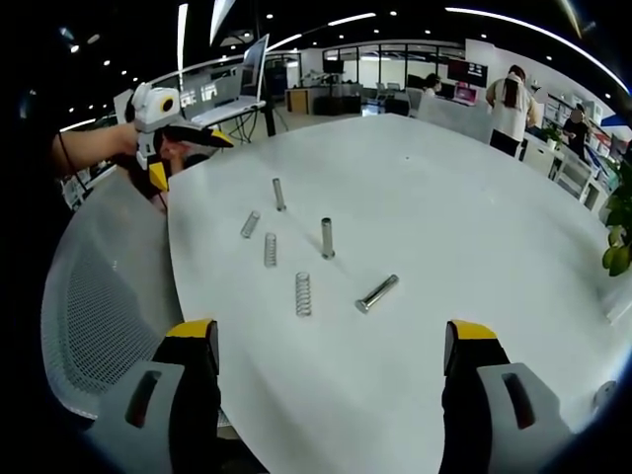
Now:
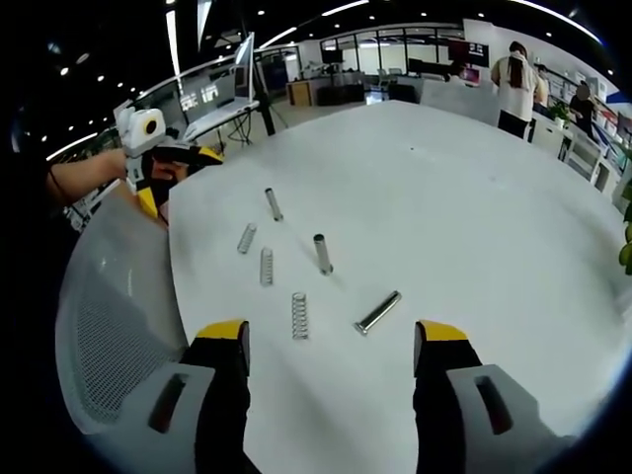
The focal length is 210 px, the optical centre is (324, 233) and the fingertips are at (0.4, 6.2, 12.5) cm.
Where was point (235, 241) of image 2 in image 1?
[238, 227]
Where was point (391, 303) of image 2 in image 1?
[390, 285]
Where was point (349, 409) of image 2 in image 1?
[351, 383]
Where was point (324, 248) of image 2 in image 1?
[329, 231]
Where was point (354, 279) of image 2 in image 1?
[354, 264]
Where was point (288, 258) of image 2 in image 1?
[291, 243]
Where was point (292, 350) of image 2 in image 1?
[296, 325]
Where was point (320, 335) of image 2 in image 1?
[322, 312]
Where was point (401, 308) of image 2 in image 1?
[399, 290]
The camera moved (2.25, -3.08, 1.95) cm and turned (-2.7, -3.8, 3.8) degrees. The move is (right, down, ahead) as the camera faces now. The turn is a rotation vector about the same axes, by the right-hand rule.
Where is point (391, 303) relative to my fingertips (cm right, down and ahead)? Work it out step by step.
Match in image 1: (390, 285)
Lens distortion: too large to triangulate
Depth by eye ≈ 20.7 cm
Right of the camera ≈ 7.1 cm
Down from the camera ≈ 7.5 cm
From the fingertips = (right, down, depth) − fingertips = (7.1, 7.5, 20.7) − (0.4, 6.2, 12.5) = (6.7, 1.3, 8.2) cm
Between the fingers? no
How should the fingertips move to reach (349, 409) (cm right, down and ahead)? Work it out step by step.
Match in image 1: (351, 383)
Lens distortion: too large to triangulate
Depth by eye ≈ 13.7 cm
Right of the camera ≈ 2.2 cm
Down from the camera ≈ 15.8 cm
From the fingertips = (right, down, depth) − fingertips = (2.2, 15.8, 13.7) − (0.4, 6.2, 12.5) = (1.8, 9.6, 1.2) cm
Between the fingers? no
